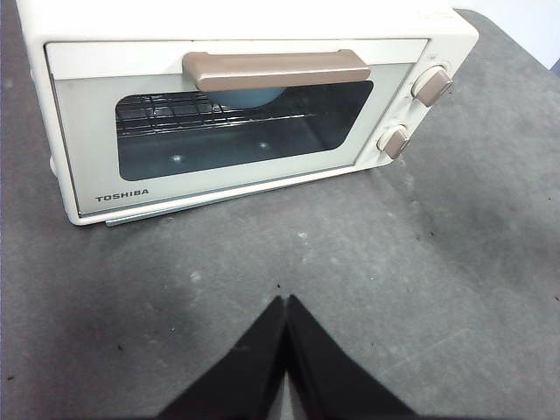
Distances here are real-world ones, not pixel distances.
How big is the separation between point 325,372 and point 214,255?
1.061 ft

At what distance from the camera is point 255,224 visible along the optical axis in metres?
0.427

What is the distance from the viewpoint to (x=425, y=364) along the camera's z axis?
383 millimetres

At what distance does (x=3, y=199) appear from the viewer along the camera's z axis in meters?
0.366

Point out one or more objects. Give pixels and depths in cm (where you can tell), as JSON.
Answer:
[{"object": "wire rack", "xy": [167, 115]}, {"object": "oven", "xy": [237, 115]}, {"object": "bare table", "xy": [420, 263], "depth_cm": 45.8}]

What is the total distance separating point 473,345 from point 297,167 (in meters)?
0.260

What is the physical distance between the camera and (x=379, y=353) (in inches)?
14.83

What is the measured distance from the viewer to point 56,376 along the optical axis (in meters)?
0.294

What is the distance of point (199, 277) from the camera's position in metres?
0.372

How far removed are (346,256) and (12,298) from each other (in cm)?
30.8

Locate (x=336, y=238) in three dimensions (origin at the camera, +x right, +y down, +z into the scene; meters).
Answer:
(0.056, 0.031, 0.446)

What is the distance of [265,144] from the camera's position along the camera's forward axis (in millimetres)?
375

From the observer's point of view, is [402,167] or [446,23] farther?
[402,167]

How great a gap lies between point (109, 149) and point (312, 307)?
228mm

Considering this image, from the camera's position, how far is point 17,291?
32.1 cm

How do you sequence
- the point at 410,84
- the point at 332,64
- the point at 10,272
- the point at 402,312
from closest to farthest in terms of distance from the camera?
1. the point at 332,64
2. the point at 10,272
3. the point at 410,84
4. the point at 402,312

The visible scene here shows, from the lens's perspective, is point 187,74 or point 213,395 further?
point 187,74

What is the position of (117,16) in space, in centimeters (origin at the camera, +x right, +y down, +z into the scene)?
(-9.7, -11.1, 22.8)
